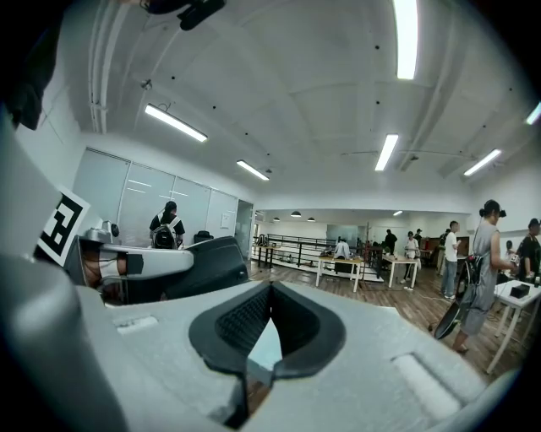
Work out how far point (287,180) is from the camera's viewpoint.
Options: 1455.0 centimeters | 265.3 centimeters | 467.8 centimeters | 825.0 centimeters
467.8 centimeters

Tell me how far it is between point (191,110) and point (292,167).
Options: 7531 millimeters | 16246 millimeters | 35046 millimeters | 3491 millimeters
3491 millimeters

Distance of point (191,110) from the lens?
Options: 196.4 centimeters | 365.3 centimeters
196.4 centimeters

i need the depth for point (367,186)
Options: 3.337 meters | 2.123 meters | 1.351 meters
3.337 meters

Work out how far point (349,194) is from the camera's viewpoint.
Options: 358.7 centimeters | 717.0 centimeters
358.7 centimeters

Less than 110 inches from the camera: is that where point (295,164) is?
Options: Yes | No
No

